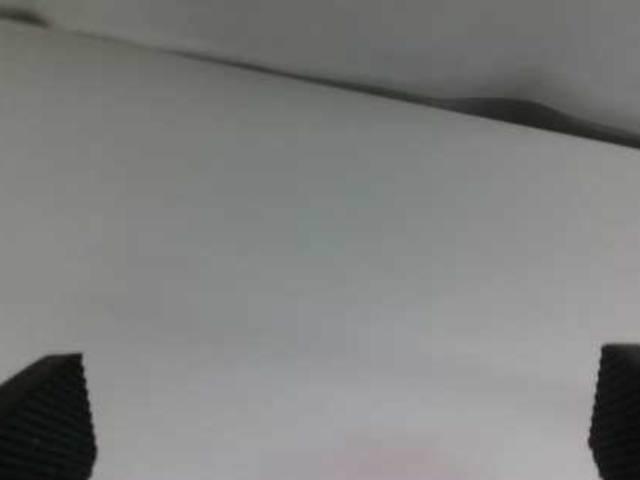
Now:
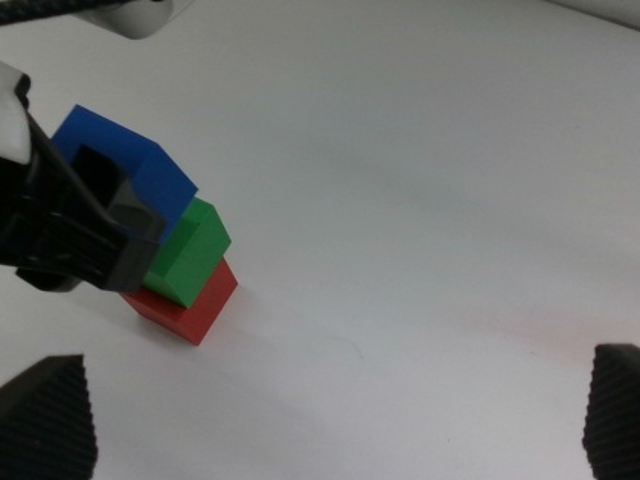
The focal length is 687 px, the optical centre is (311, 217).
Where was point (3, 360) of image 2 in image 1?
out of view
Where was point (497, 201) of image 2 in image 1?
[297, 324]
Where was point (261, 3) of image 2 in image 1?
out of view
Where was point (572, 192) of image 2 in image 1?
[368, 296]
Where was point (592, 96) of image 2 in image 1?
[369, 181]
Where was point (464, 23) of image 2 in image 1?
[226, 118]
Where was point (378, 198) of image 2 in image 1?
[172, 351]
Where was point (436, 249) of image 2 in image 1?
[244, 396]
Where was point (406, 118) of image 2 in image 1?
[185, 245]
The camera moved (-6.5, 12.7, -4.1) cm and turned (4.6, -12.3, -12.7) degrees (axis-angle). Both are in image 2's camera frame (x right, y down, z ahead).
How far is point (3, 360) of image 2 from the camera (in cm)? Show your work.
Same point in image 1: out of view, so can't triangulate
Estimated depth ≈ 46.7 cm
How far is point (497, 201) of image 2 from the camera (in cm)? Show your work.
Same point in image 1: (297, 324)
Lens distortion: small
With the camera's turn undone = (297, 324) rotated by (-4.6, 12.3, 12.7) degrees = (416, 394)
Disparity in y = 394 - 201 = 193 px
Pixels from centre = 394 - 217 = 177 px
Depth = (focal length · move down - pixels from centre · move ahead) / disparity = (687 · 12.7 - 177 · (-4.1)) / 193 = (8724.9 - (-725.7)) / 193 = 9450.6 / 193 = 49.0 cm
